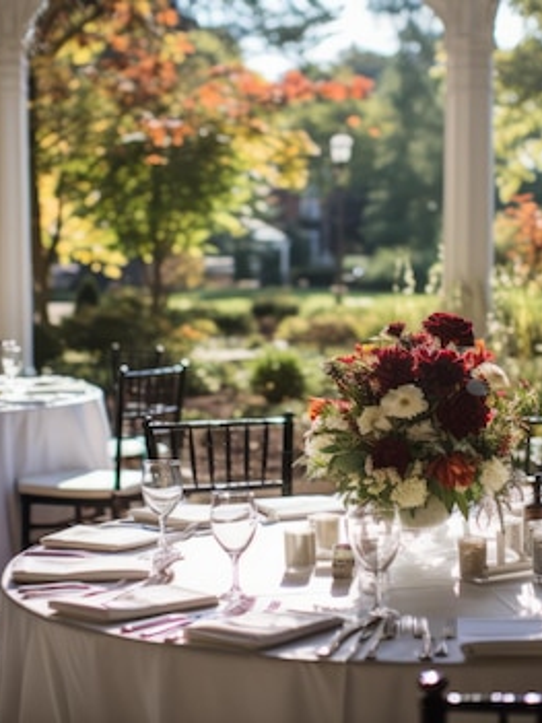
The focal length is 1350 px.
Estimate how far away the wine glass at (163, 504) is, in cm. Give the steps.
Edges: (161, 459), (161, 582)
Real size ≈ 30.0 cm
Apparent size = 582 − 459 = 123 px
Depth = focal length × real size / apparent size = 1350 × 30.0 / 123 = 329.3 cm
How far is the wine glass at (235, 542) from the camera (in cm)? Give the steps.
Edges: (232, 490), (240, 612)
Real size ≈ 27.1 cm
Apparent size = √((240 − 232)² + (612 − 490)²) = 122 px
Depth = focal length × real size / apparent size = 1350 × 27.1 / 122 = 299.9 cm
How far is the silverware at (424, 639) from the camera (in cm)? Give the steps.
Edges: (423, 617), (425, 661)
Real size ≈ 8.8 cm
Apparent size = √((425 − 423)² + (661 − 617)²) = 44 px
Depth = focal length × real size / apparent size = 1350 × 8.8 / 44 = 270.0 cm
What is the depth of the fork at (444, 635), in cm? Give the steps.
Edges: (451, 618), (441, 658)
Real size ≈ 8.5 cm
Apparent size = √((451 − 441)² + (658 − 618)²) = 41 px
Depth = focal length × real size / apparent size = 1350 × 8.5 / 41 = 279.9 cm
